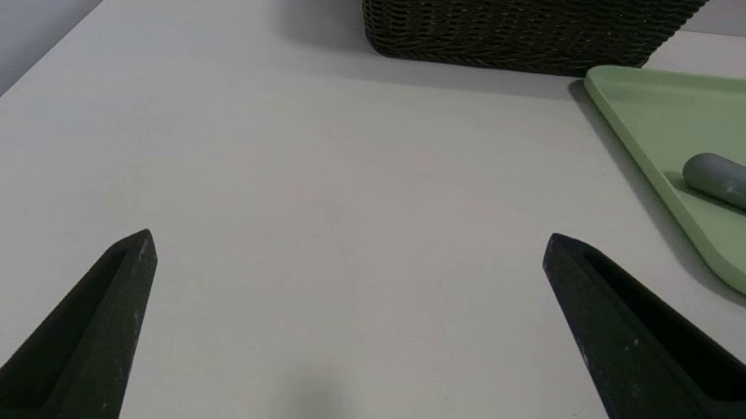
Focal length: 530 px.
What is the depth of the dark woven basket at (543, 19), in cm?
40.0
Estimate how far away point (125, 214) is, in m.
0.27
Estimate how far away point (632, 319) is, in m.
0.09
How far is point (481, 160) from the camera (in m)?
0.34
